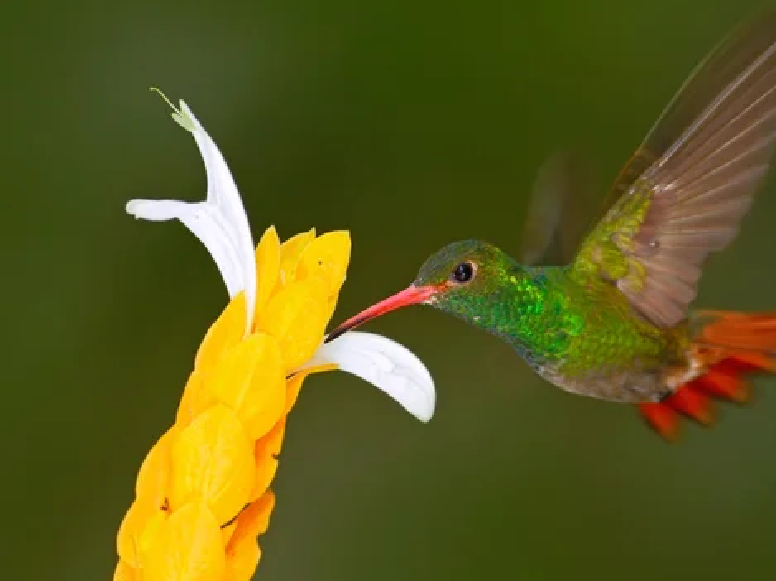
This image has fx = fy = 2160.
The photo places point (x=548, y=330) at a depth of 440 mm.
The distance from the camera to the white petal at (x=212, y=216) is 339 mm.
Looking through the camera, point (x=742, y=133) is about 421 mm away.
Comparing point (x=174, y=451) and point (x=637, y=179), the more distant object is point (x=637, y=179).
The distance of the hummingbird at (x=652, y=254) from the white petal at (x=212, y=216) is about 140 mm.
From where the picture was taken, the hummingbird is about 456 mm away.
